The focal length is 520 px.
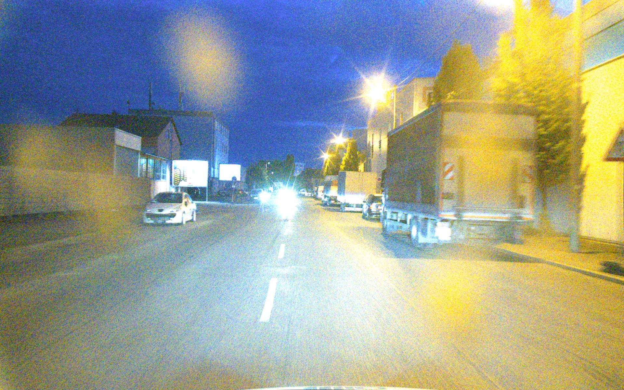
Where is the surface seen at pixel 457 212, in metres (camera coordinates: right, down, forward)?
(3.59, 0.50, 13.39)

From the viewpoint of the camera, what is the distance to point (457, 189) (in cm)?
1348

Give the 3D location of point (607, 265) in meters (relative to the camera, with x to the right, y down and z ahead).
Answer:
(6.05, 1.46, 10.92)

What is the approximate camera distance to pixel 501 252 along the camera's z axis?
15.3m

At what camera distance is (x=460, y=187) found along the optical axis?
13434 mm

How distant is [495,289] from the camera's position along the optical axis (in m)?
8.59

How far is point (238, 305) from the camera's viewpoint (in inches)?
272

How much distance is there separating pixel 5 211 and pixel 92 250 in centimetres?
923

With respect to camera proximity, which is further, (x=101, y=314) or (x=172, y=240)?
(x=172, y=240)

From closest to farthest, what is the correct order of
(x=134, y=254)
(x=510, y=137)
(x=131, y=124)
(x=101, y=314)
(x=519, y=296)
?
1. (x=101, y=314)
2. (x=519, y=296)
3. (x=134, y=254)
4. (x=510, y=137)
5. (x=131, y=124)

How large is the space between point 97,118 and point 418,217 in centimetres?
6826

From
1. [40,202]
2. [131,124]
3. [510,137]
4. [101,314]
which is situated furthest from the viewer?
[131,124]

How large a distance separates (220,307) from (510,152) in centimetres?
954

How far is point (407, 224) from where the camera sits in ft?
58.0

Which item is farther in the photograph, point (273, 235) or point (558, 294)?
point (273, 235)

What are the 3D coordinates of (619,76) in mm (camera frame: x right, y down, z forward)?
(9811, -3557, 17033)

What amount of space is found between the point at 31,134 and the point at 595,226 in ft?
129

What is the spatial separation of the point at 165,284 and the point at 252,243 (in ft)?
23.1

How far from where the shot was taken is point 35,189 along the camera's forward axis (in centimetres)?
2277

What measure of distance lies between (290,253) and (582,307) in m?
7.23

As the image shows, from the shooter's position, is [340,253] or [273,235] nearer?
[340,253]

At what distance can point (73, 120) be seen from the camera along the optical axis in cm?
7306

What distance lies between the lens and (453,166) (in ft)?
44.1
